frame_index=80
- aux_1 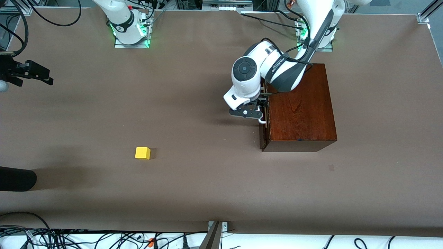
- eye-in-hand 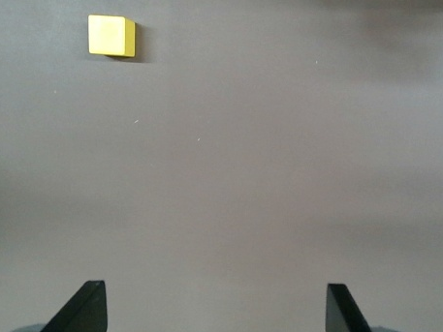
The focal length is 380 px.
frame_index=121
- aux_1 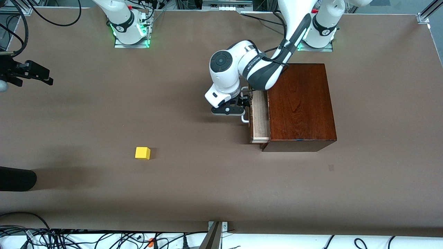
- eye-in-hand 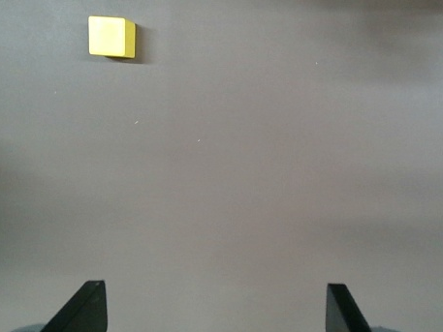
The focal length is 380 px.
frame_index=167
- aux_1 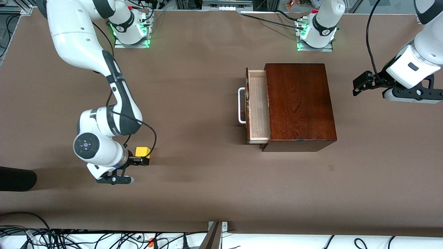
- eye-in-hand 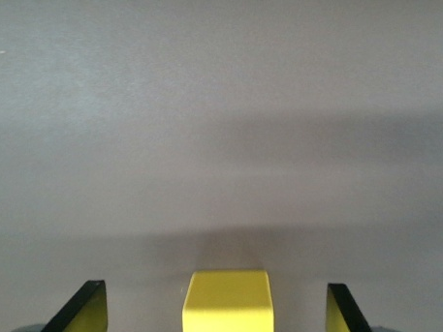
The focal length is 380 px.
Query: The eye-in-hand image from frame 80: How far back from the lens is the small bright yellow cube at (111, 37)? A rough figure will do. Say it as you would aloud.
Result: fifty-one centimetres
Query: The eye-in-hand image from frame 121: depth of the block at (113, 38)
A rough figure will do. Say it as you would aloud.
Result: fifty-one centimetres
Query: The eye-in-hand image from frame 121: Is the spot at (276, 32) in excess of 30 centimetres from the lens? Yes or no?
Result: yes
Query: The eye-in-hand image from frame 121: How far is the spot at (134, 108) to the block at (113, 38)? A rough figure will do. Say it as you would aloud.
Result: eleven centimetres
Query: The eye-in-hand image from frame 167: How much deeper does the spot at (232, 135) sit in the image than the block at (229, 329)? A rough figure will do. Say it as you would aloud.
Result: three centimetres
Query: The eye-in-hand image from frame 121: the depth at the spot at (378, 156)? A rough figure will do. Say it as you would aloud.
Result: fifty-six centimetres
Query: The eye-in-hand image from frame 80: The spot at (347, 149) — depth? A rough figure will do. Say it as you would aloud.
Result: fifty-six centimetres
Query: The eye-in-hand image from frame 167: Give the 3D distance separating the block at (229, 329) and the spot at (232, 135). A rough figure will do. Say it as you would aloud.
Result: eleven centimetres
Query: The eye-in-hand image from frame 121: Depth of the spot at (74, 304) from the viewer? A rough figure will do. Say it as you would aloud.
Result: thirteen centimetres
